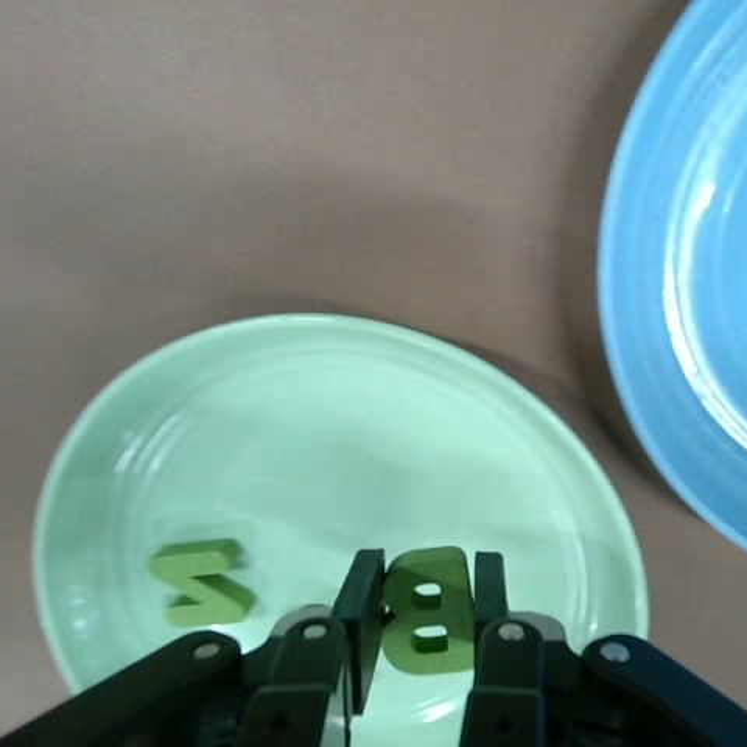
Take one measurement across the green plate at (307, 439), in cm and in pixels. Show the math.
Physical size ≈ 17.6 cm
Edge pixels: (37, 514), (600, 469)
Apparent size = √((600 − 37)² + (514 − 469)²) = 565 px
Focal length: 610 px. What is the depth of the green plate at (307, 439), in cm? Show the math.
Distance from the camera = focal length × physical size / apparent size = 610 × 17.6 / 565 = 19.0 cm
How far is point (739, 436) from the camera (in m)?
0.181
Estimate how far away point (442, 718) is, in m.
0.226
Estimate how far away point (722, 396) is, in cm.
17.9
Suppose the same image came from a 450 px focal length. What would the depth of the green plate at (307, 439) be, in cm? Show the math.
Distance from the camera = focal length × physical size / apparent size = 450 × 17.6 / 565 = 14.0 cm
